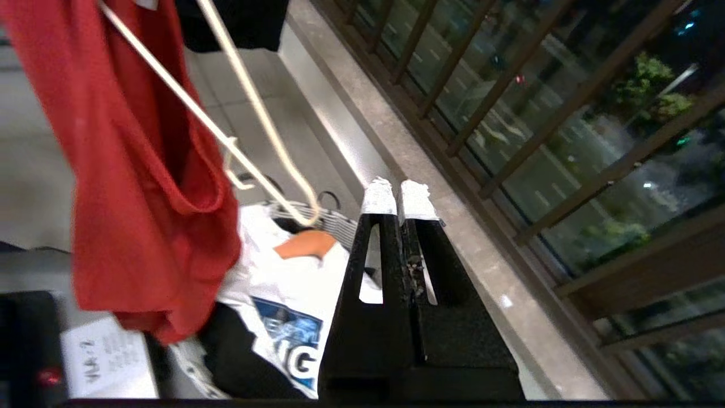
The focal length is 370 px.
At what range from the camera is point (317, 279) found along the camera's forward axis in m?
0.59

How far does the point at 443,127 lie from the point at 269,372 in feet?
2.14

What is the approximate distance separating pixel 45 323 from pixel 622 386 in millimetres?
962

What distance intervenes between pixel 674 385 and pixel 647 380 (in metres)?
0.04

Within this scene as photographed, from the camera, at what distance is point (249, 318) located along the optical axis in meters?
0.54

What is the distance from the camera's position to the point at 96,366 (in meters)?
0.53

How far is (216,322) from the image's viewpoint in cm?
55.2

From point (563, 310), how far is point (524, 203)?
22.8 centimetres

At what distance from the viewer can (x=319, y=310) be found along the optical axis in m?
0.56

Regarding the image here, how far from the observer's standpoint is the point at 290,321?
53.5cm

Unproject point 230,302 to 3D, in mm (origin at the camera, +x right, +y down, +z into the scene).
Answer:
(-200, 143, 546)

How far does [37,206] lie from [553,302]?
115.9 centimetres

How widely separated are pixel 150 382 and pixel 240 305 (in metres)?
0.17

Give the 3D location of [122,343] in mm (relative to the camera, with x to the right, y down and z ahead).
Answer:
(-367, 208, 549)

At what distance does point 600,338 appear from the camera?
2.259 feet

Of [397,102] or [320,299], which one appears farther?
[397,102]

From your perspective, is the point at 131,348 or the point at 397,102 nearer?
the point at 131,348

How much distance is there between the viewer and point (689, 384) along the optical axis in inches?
24.33

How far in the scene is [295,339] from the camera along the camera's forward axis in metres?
0.52

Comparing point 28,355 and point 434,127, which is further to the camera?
point 434,127

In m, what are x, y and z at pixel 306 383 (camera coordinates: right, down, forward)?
(-0.079, 0.241, 0.498)
